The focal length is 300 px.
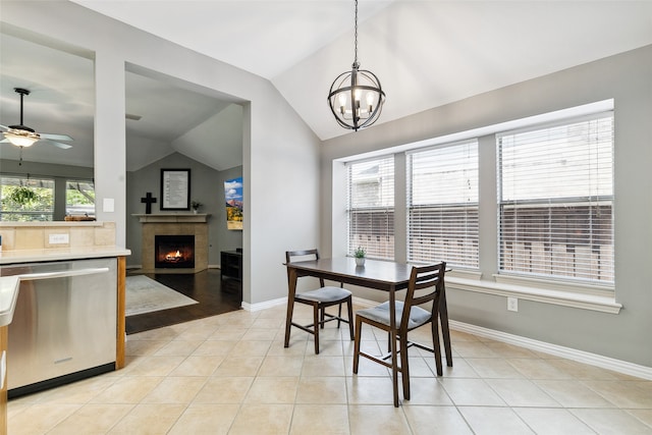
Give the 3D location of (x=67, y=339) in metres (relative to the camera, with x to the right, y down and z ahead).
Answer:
(-1.76, 0.83, 2.03)

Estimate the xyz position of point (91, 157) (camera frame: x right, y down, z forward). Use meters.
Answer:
(-5.41, -1.38, 6.86)

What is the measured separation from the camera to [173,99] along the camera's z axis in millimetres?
4609

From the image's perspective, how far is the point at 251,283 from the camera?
3787 mm

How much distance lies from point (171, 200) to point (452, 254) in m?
6.85

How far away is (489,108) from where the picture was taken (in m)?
2.92

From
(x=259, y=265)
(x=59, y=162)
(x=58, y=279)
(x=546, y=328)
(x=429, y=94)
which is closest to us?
(x=58, y=279)

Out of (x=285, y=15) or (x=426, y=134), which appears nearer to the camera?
(x=285, y=15)

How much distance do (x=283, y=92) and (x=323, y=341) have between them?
3.23 metres

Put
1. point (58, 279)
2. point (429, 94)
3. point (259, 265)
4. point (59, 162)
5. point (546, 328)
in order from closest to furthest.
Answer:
point (58, 279) < point (546, 328) < point (429, 94) < point (259, 265) < point (59, 162)

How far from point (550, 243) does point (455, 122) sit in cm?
149

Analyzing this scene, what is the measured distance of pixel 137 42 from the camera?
114 inches

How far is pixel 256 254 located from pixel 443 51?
3033 mm

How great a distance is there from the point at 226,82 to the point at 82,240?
2291 mm

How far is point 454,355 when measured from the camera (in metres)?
2.57

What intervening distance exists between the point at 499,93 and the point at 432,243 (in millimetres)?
1731

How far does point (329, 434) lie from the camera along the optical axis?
5.29 feet

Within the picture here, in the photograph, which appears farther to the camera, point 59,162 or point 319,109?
point 59,162

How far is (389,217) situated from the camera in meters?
4.09

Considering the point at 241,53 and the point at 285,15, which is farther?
the point at 241,53

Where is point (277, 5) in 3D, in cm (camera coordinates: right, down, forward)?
(-44, -193, 271)

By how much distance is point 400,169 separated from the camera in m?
3.88

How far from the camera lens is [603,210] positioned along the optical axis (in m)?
2.48
